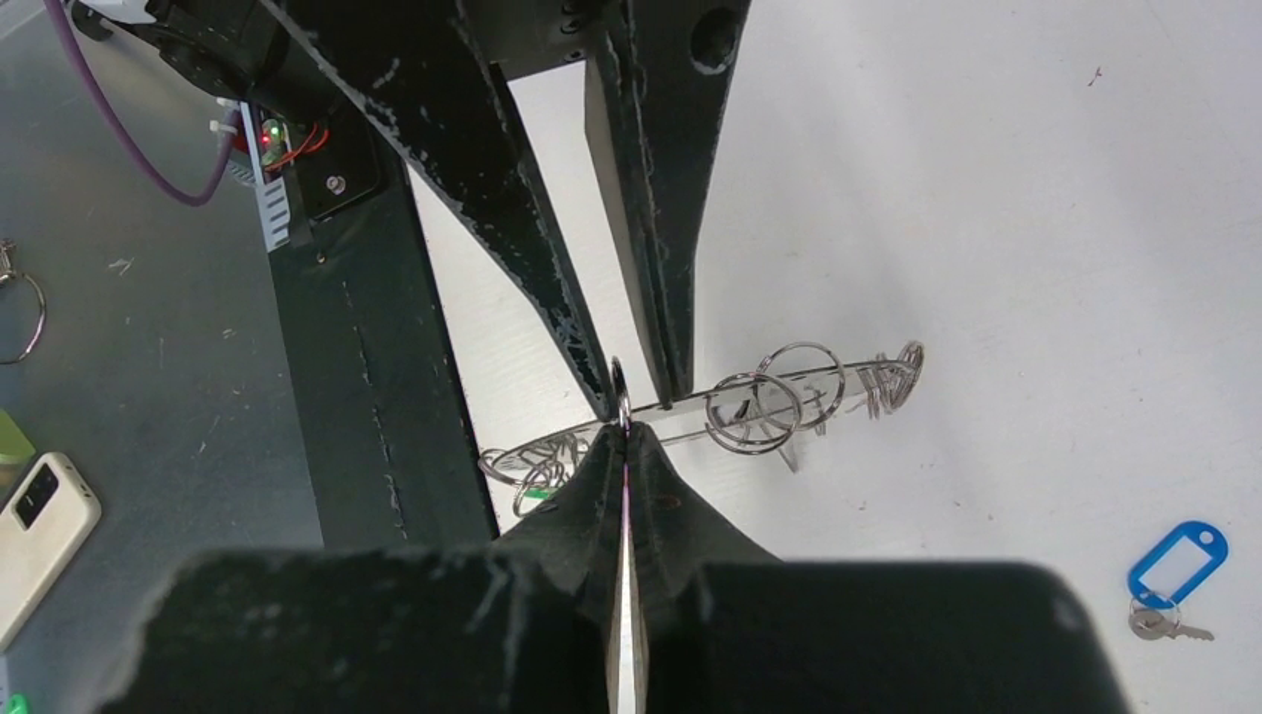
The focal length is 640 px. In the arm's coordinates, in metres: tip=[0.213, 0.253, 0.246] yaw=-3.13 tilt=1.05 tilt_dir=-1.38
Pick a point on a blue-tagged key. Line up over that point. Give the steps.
Blue-tagged key: pixel (1180, 561)
Where the gripper would land: (749, 448)
Gap right in the image ≈ 0.204 m
Gap up in the image ≈ -0.054 m
Image right, in the arm's axes = (cos(yaw), sin(yaw)) = (cos(-3.13), sin(-3.13)) = (-1.000, -0.012)
Image up, in the arm's axes = (-sin(yaw), cos(yaw)) = (0.012, -1.000)
Move = gap right × image right + gap up × image up = 0.204 × (-1.000, -0.012) + (-0.054) × (0.012, -1.000) = (-0.205, 0.052) m
Goal = tip + move = (0.213, 0.253) + (-0.205, 0.052) = (0.008, 0.305) m
Distance to move = √((-0.205)² + 0.052²) = 0.211 m
Already lined up (within 0.02 m)? 0.211 ≥ 0.02, so no
